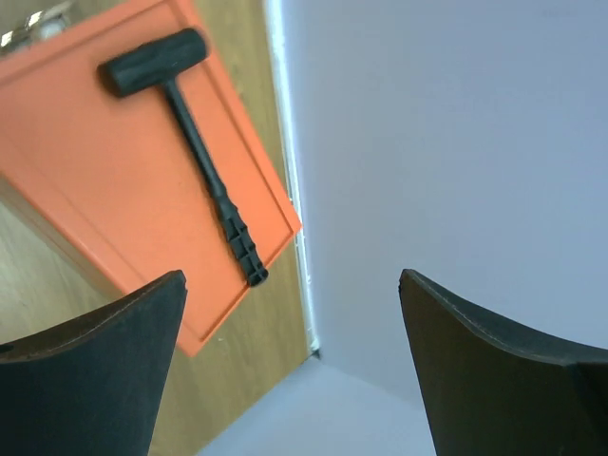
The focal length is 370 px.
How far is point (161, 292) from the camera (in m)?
0.12
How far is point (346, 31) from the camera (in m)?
0.45
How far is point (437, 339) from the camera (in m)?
0.11
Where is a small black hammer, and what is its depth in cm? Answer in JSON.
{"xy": [191, 140], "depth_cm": 26.4}
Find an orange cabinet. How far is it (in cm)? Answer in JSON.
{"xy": [96, 190], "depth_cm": 22.7}
